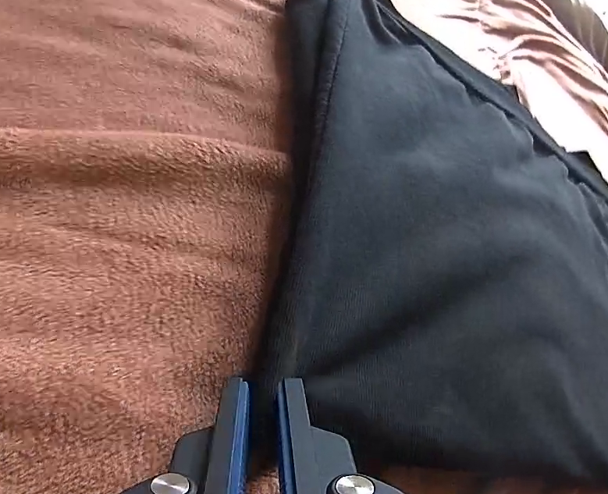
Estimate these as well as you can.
Q1. I'm checking: the spot at (151, 62) further than 300 millimetres from the camera?
A1. no

Q2. At what distance from the camera does the spot at (41, 84) appear (millimeters)?
A2. 148 millimetres

Q3. how far is the spot at (289, 342) from the spot at (275, 133) in real life
Measure in millimeters.
A3. 100 millimetres

Q4. Looking at this photo, what's the depth of the spot at (289, 342) (millimeters)?
A4. 138 millimetres

Q5. Could you check which is nearer to the camera, the spot at (275, 133) or the spot at (598, 298)?
A5. the spot at (275, 133)

Q6. Depth reading at the spot at (513, 123) (millimeters)?
A6. 340 millimetres

Q7. How far is the spot at (535, 106) away from the spot at (41, 84) (millimeters)?
A7. 511 millimetres

Q8. Can you tell how far the spot at (535, 106) is from the camera (millimeters)?
A8. 493 millimetres

